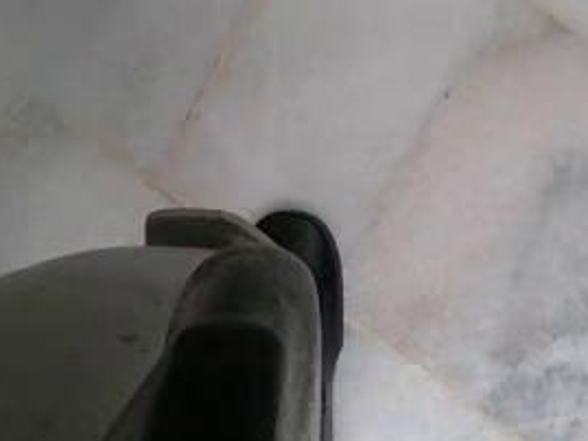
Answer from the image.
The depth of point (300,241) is 602 mm.
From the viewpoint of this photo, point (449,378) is 617 mm away.
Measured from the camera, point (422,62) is 603 mm away.
